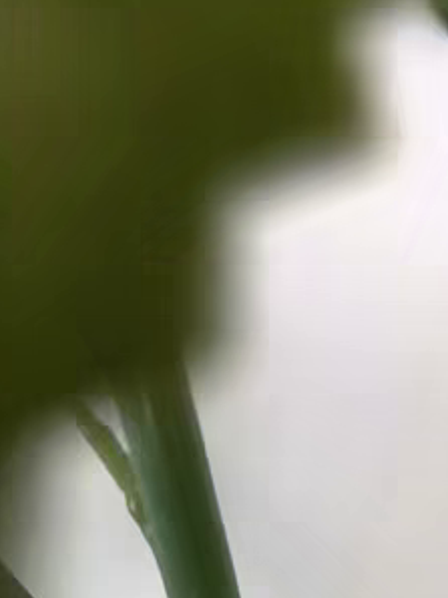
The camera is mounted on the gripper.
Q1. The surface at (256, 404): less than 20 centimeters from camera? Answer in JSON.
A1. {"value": false}

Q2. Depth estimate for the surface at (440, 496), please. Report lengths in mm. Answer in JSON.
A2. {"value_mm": 460}

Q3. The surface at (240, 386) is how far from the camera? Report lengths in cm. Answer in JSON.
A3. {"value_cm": 59.1}

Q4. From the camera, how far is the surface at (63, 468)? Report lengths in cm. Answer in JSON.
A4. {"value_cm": 73.9}

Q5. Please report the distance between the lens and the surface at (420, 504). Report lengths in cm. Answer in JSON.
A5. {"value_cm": 46.8}

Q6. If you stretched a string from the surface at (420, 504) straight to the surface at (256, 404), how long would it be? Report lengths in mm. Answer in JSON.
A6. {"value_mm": 152}

